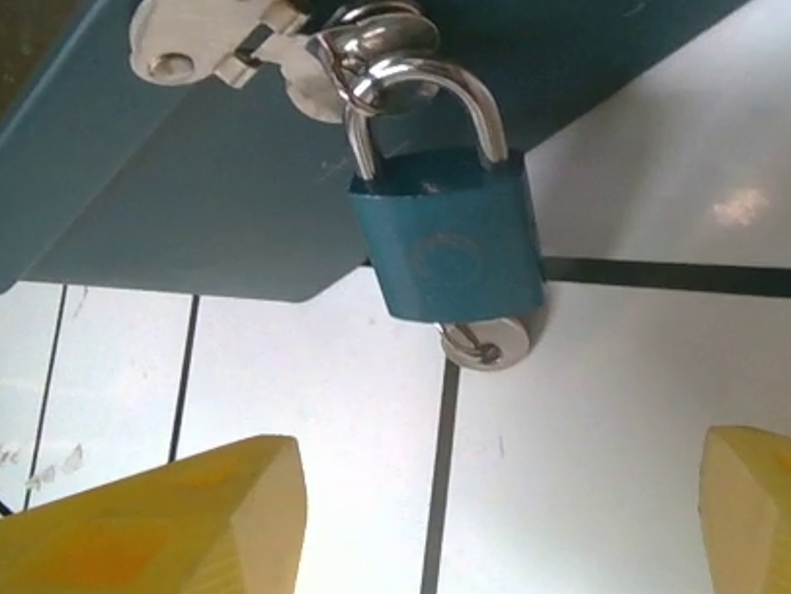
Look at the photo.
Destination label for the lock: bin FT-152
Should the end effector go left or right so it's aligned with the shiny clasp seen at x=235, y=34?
left

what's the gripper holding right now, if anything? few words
nothing, the jaws are empty

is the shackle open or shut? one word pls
shut

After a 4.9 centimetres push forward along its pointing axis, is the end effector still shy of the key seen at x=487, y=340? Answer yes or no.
no

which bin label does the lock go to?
bin FT-152

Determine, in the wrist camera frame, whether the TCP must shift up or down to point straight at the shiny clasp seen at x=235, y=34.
up

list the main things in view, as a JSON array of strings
["blue padlock", "silver key", "metal hasp", "blue metal box", "white tiles", "yellow gripper fingers"]

